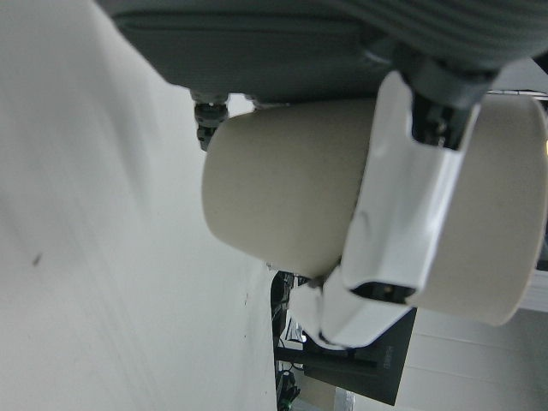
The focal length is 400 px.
Between the cup seen at (343, 213) and the surface at (172, 191), the more distant from the lens is the surface at (172, 191).
distance from the surface at (145, 151) to the cup seen at (343, 213) is roughly 21.9 cm
Comparing the surface at (49, 387) and the surface at (145, 151), the more distant object is the surface at (145, 151).
The depth of the surface at (461, 176) is 9.3 cm.
